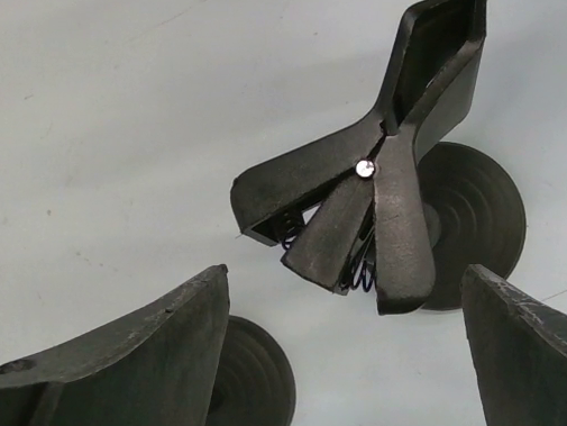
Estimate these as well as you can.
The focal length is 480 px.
The X-shaped clip closer than 4 cm to the fingertips?
A) Yes
B) No
B) No
